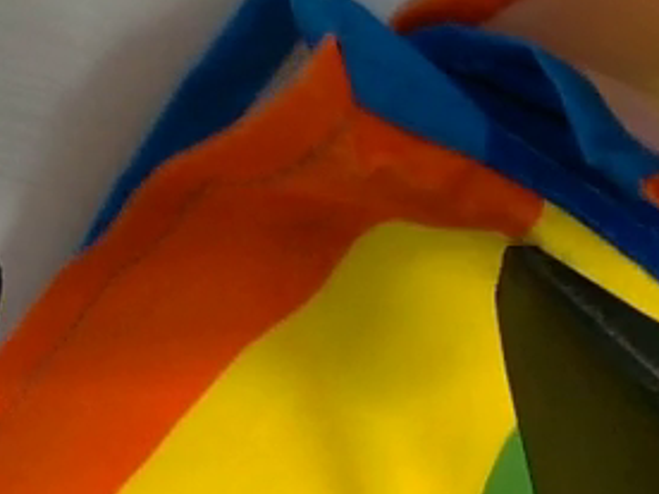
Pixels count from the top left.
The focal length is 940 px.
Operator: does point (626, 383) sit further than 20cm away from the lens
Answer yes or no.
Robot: no
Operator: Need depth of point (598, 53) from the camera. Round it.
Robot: 16cm
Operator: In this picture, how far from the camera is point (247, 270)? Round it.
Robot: 16cm
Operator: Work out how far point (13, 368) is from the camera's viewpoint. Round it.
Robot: 16cm
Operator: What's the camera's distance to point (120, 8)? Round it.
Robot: 15cm
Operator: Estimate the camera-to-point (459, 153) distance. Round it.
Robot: 15cm
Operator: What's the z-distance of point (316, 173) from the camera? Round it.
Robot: 15cm
